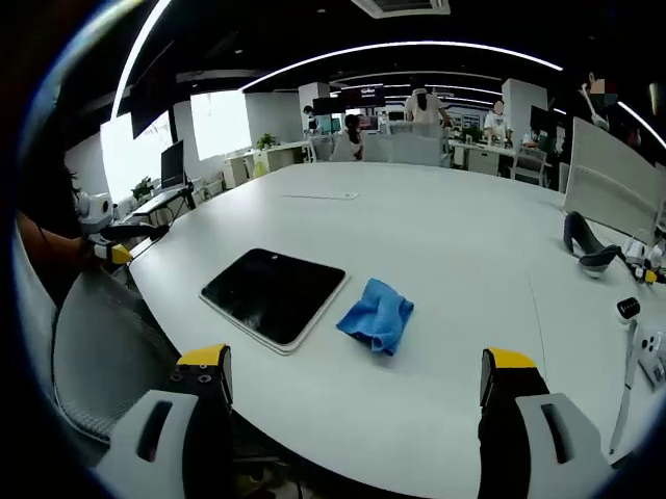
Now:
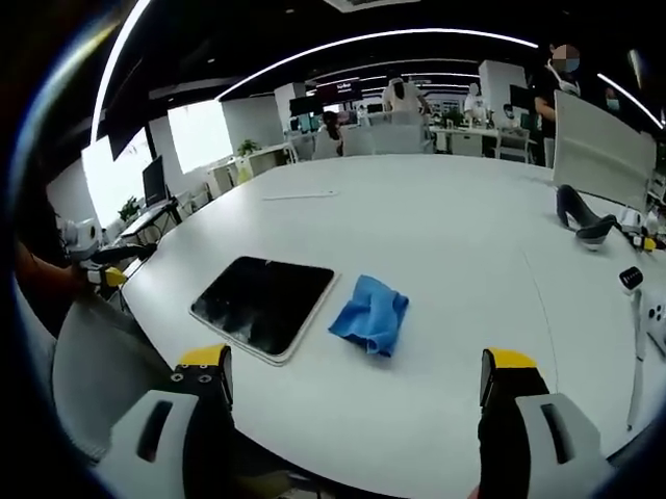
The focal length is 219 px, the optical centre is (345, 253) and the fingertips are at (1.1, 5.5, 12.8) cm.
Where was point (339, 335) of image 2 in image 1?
[346, 332]
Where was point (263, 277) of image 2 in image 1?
[276, 270]
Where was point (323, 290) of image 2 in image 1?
[333, 289]
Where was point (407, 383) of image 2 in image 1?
[408, 382]
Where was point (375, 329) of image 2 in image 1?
[381, 328]
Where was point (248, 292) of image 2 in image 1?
[260, 283]
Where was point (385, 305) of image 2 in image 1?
[391, 308]
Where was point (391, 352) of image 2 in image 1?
[394, 352]
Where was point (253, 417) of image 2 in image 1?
[256, 402]
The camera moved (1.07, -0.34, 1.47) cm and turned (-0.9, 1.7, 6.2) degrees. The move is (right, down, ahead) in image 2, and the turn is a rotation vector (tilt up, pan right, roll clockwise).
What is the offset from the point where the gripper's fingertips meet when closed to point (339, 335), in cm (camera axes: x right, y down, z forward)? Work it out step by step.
In image 1: (346, 332)
Lens distortion: small
Without the rotation = (346, 332) rotated by (0.9, -1.7, -6.2) degrees = (348, 328)
Shift in x = 348 - 339 = 9 px, too small to triangulate
Estimated depth: about 23.2 cm
Right of the camera: about -0.6 cm
Down from the camera: about 9.2 cm
From the fingertips = (right, down, depth) - fingertips = (-0.6, 9.2, 23.2) - (1.1, 5.5, 12.8) = (-1.7, 3.7, 10.4) cm
Is that point where the fingertips would close? no
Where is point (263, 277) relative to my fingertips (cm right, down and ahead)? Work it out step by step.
In image 1: (276, 270)
Lens distortion: small
Without the rotation = (276, 270) rotated by (0.9, -1.7, -6.2) degrees = (271, 274)
Shift in x = 271 - 263 = 8 px, too small to triangulate
Estimated depth: about 34.5 cm
Right of the camera: about -13.5 cm
Down from the camera: about 4.0 cm
From the fingertips = (right, down, depth) - fingertips = (-13.5, 4.0, 34.5) - (1.1, 5.5, 12.8) = (-14.6, -1.5, 21.7) cm
Is that point where the fingertips would close? no
